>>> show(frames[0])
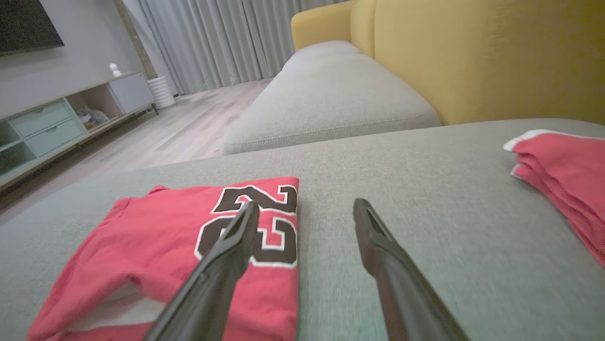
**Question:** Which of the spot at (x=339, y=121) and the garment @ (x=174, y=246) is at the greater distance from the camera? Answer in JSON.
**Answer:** {"estimate": "spot at (x=339, y=121)"}

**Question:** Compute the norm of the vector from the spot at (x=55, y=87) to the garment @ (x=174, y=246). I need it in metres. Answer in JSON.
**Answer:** {"estimate_m": 2.858}

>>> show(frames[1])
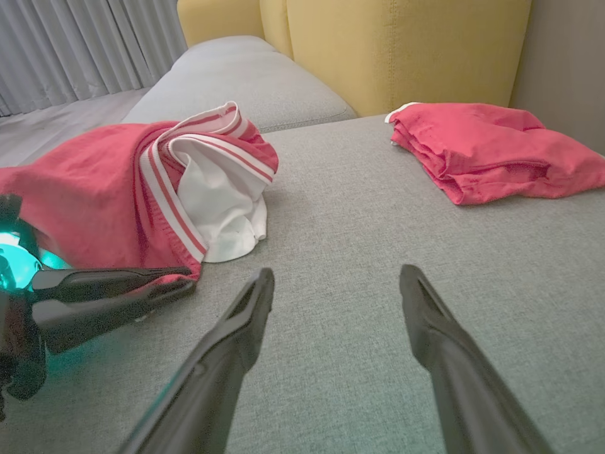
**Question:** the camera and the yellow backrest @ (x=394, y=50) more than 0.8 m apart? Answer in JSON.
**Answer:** {"estimate": false}

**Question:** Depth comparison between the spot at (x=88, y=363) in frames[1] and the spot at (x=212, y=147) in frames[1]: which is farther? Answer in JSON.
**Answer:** {"estimate": "spot at (x=212, y=147) in frames[1]"}

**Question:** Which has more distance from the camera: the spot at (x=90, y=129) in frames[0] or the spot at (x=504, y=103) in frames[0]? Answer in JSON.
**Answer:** {"estimate": "spot at (x=90, y=129) in frames[0]"}

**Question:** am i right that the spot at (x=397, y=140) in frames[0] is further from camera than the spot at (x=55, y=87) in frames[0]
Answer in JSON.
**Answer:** {"estimate": false}

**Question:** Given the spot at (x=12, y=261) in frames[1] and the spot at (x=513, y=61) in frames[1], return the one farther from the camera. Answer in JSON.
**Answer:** {"estimate": "spot at (x=513, y=61) in frames[1]"}

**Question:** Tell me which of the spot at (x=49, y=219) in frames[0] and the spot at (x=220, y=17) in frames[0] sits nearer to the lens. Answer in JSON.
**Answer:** {"estimate": "spot at (x=49, y=219) in frames[0]"}

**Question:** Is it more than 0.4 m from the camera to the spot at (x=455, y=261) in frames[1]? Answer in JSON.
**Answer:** {"estimate": false}

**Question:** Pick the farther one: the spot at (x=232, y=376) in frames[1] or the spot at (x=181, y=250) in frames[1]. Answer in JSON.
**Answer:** {"estimate": "spot at (x=181, y=250) in frames[1]"}

